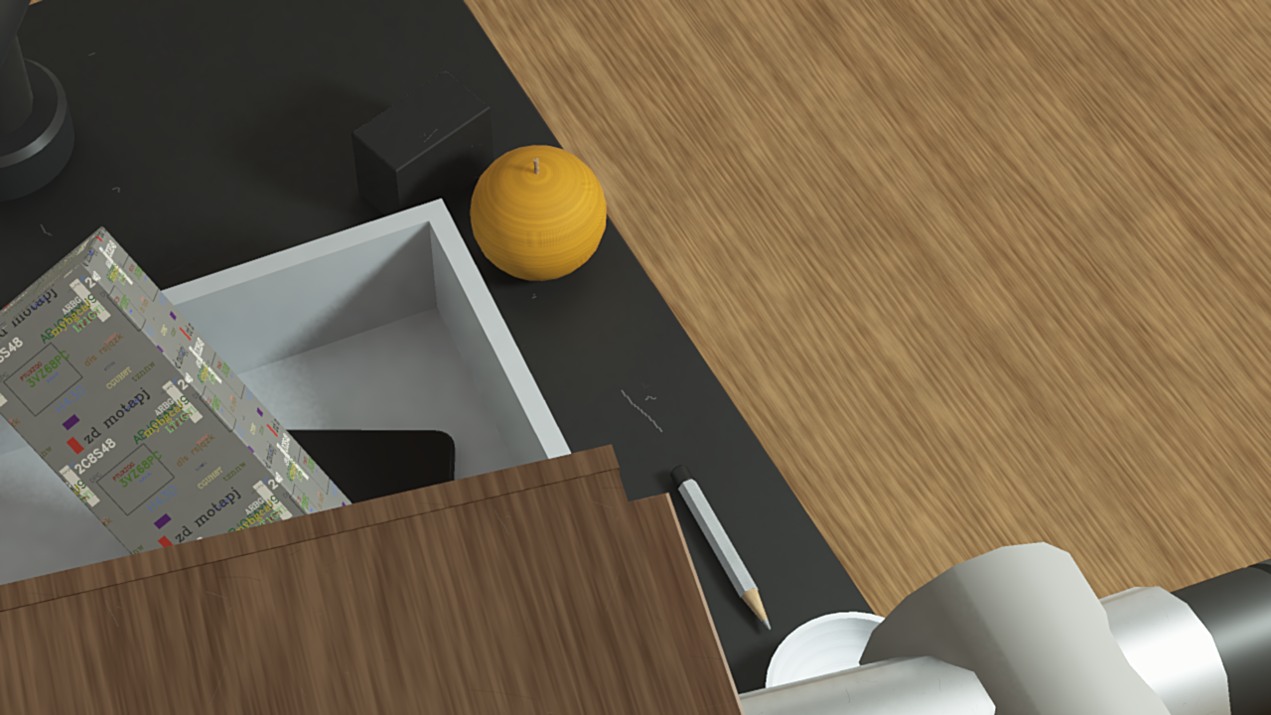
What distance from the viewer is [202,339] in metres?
1.314

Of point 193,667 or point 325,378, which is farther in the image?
point 325,378

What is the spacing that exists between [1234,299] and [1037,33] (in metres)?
0.376

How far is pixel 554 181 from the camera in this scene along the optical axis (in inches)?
56.52

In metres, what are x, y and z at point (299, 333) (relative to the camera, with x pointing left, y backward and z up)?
(0.173, -1.434, 0.013)

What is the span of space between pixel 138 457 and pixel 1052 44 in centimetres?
174.4

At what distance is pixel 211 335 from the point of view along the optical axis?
140.5cm

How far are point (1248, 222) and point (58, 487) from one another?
1581 millimetres

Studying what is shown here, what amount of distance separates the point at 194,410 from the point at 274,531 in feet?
1.960

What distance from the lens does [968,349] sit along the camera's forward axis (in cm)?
260.5

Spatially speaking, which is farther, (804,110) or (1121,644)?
(804,110)

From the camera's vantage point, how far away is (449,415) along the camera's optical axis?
1.424 m

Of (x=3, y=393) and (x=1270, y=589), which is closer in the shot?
(x=1270, y=589)

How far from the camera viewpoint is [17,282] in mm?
1478

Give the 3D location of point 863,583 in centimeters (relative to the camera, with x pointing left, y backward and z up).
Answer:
(-20.1, -245.4, -19.9)

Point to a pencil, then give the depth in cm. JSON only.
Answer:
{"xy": [718, 540], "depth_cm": 137.2}

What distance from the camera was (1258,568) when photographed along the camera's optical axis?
115.1 cm

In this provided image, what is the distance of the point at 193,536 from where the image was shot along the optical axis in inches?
49.82
